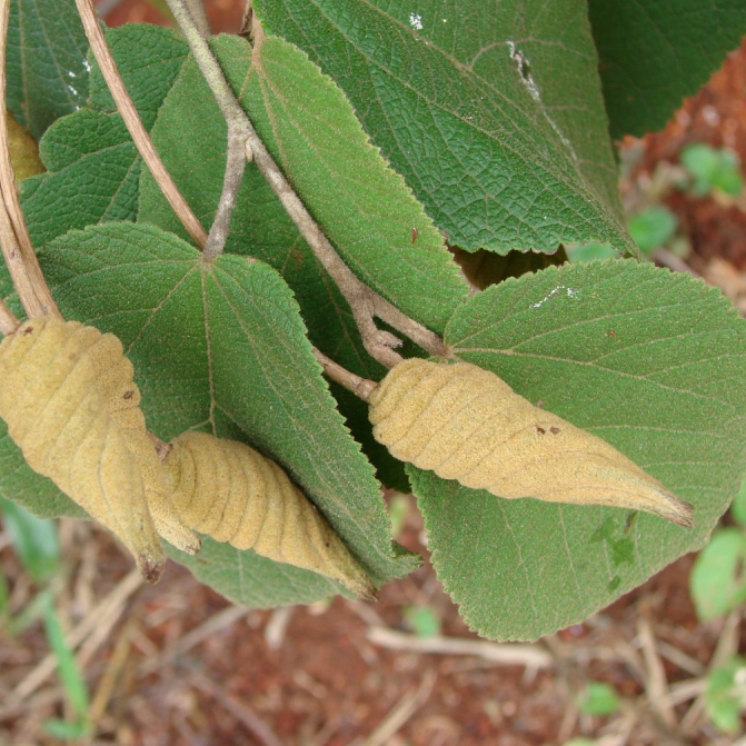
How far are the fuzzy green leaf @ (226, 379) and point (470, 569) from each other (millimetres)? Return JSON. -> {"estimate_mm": 47}
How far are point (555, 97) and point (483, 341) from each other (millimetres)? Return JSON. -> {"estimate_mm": 53}
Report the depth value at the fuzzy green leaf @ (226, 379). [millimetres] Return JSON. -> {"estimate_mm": 236}
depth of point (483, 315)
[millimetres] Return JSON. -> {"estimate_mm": 224}
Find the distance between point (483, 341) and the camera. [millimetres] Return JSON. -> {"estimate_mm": 226}
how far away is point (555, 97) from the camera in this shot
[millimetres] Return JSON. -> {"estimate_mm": 257}
